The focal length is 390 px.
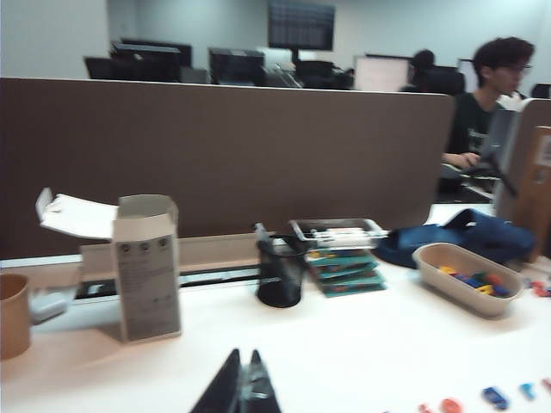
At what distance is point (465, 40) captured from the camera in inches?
151.11

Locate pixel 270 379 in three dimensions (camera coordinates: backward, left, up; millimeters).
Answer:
(-499, 15, -220)

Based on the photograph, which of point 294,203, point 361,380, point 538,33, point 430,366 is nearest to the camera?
point 361,380

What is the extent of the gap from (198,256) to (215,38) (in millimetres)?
3200

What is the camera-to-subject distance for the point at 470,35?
150.86 inches

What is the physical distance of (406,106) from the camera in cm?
83.7

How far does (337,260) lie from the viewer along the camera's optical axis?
740 mm

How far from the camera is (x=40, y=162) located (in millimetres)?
679

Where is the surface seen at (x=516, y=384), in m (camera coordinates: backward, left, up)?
(-0.521, -0.310, -0.235)

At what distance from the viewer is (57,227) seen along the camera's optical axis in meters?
0.47

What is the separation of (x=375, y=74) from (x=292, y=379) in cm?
271.7

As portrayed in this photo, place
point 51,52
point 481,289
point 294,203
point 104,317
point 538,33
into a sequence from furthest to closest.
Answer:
point 538,33
point 51,52
point 294,203
point 481,289
point 104,317

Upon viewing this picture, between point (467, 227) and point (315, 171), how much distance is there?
0.34m

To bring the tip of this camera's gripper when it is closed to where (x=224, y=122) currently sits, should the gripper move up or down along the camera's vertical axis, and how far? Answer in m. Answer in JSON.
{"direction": "up", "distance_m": 0.199}

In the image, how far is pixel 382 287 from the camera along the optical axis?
73.7cm

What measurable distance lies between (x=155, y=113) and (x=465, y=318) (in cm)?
64.2

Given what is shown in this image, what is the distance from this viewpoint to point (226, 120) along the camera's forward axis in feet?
2.43

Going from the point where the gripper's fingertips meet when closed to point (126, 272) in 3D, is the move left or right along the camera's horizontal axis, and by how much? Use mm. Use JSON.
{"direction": "left", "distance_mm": 195}

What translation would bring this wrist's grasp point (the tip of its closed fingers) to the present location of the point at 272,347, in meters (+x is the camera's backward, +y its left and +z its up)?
(-0.469, 0.006, -0.163)

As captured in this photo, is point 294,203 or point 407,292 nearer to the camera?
point 407,292

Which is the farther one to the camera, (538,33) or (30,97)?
(538,33)

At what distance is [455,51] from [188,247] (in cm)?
395.3

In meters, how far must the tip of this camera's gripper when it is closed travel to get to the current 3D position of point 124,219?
0.44

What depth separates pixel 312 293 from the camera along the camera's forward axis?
0.70m

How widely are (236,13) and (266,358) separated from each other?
3546 millimetres

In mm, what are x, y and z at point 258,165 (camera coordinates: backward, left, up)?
(-791, 49, 85)

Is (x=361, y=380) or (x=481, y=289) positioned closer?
(x=361, y=380)
